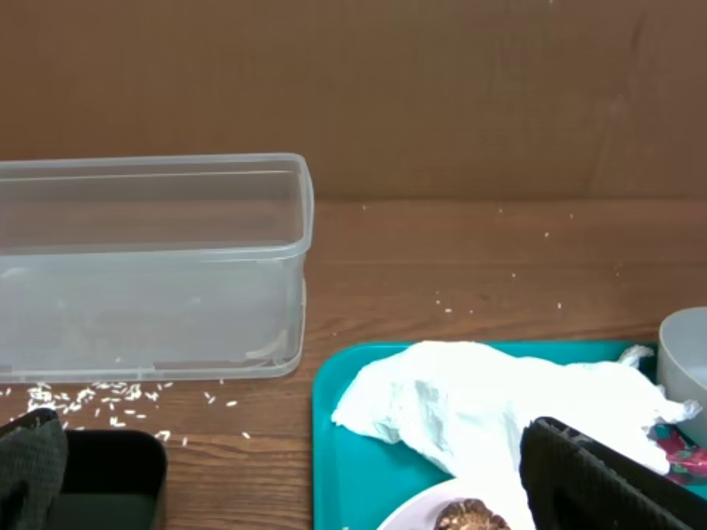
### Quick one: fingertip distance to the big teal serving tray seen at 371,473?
19.7 centimetres

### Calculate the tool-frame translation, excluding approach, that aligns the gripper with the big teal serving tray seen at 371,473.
right 4.3 centimetres / down 15.0 centimetres

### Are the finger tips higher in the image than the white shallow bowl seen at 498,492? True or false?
true

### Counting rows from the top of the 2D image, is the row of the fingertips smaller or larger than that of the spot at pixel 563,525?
smaller

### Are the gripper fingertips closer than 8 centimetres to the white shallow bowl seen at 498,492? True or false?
false

